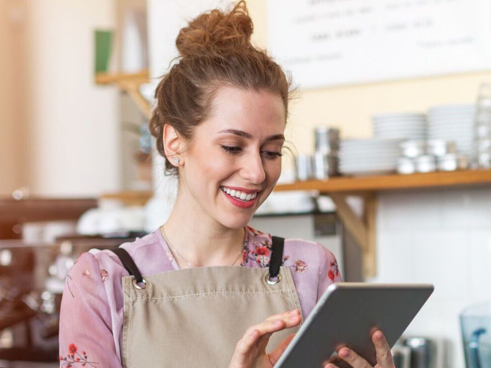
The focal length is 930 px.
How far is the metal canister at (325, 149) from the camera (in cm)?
238.1
